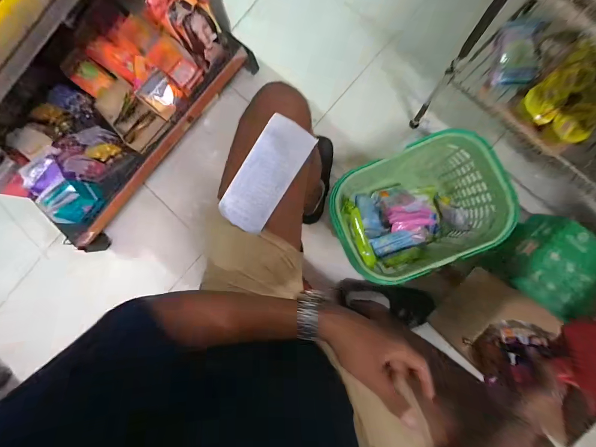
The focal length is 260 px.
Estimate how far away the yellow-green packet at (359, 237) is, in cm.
66.3
